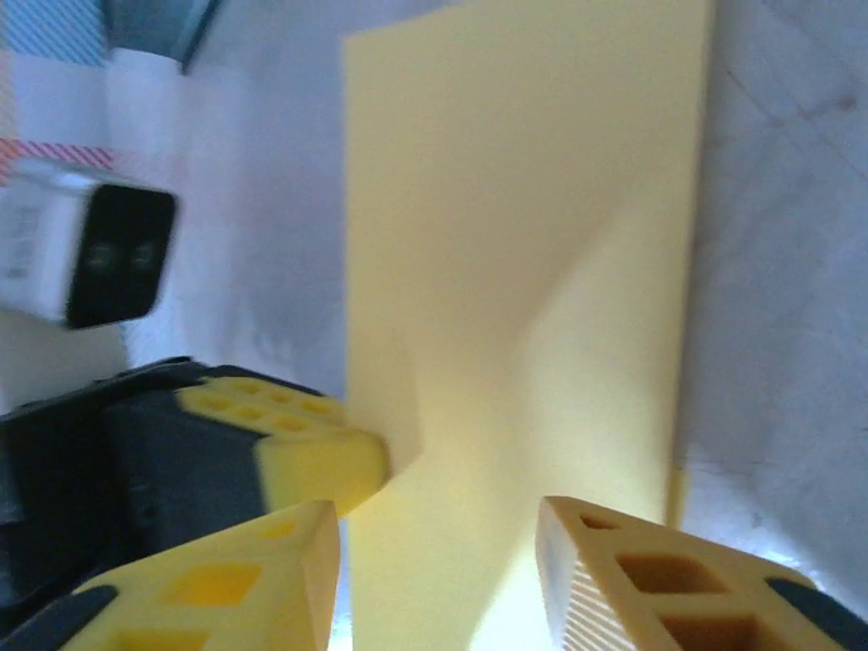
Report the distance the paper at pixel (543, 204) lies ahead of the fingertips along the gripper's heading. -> To be level with the paper at pixel (543, 204), the gripper must still advance 5.6 centimetres.
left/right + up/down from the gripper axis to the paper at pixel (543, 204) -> In the tool frame, pointing the fingers straight at the paper at pixel (543, 204) calls for a shift of 2.5 centimetres right and 4.4 centimetres up.
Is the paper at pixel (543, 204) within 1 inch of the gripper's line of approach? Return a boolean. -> False
